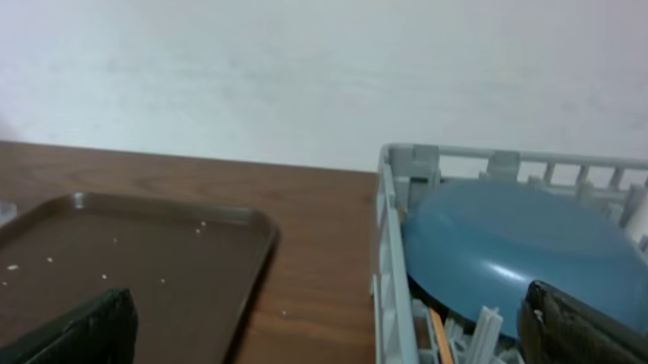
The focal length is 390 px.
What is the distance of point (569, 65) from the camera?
53.7cm

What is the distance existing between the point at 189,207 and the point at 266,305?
0.19 m

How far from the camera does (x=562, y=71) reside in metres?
0.54

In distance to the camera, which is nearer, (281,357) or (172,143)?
(281,357)

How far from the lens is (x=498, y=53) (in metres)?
0.54

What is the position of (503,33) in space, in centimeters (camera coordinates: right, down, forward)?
(24.5, -20.5, 53.1)

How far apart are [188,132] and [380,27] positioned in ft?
1.15

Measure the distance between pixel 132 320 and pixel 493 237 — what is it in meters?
0.26

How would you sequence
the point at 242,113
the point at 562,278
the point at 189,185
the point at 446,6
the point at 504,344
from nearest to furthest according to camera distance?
the point at 562,278 < the point at 504,344 < the point at 446,6 < the point at 189,185 < the point at 242,113

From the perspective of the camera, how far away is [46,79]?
2.110 feet

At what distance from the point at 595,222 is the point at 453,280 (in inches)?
5.58

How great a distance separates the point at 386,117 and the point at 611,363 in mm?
549

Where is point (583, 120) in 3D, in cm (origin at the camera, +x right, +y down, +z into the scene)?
(37.8, -8.9, 56.5)

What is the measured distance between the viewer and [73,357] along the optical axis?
7.3 centimetres

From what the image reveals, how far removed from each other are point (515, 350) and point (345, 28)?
1.462 feet

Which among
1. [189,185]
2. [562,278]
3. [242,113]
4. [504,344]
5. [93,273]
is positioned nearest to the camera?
[562,278]

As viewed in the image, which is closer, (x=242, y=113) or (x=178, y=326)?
(x=178, y=326)

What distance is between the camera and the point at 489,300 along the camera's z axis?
0.26 metres

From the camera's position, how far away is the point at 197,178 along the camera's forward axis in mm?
592

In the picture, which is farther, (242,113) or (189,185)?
(242,113)

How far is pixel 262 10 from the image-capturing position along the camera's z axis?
21.89 inches

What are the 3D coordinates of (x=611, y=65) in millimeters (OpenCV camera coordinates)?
(393, -160, 530)

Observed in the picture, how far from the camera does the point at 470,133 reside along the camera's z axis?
0.59m
